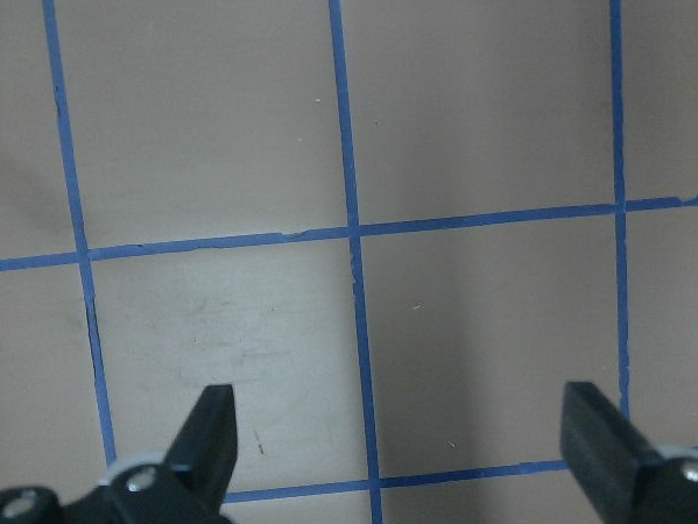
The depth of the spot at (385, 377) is 49.5 cm.
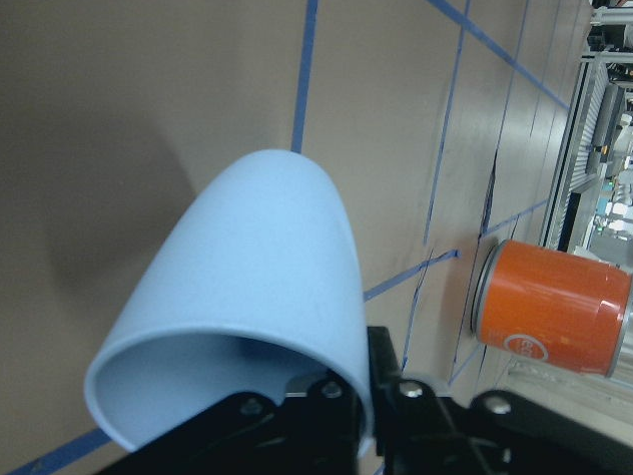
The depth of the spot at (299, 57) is 24.4 cm.
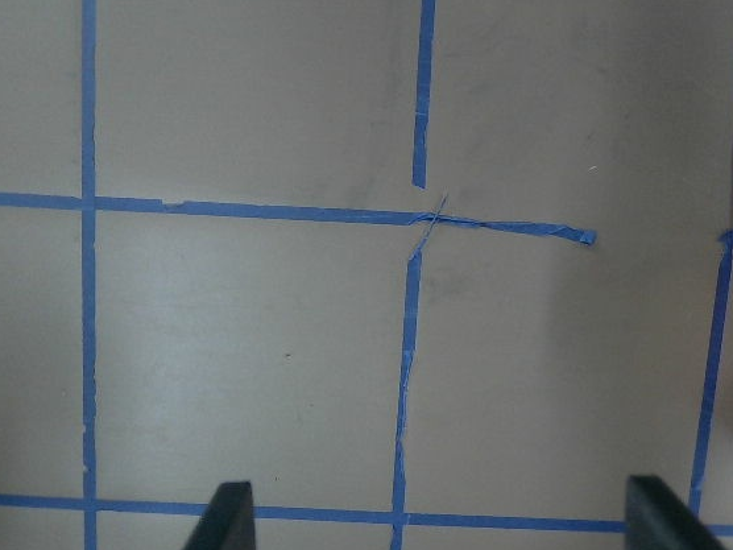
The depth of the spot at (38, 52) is 44.9 cm.
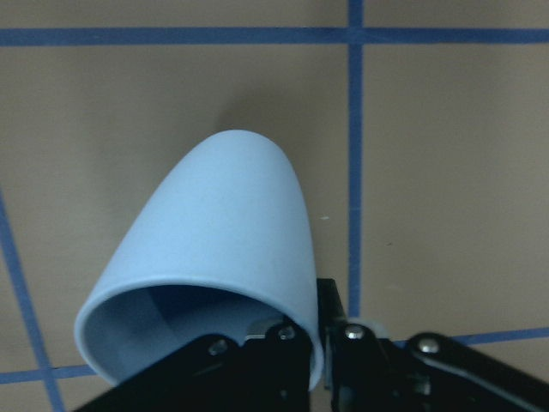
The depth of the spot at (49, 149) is 23.7 cm.
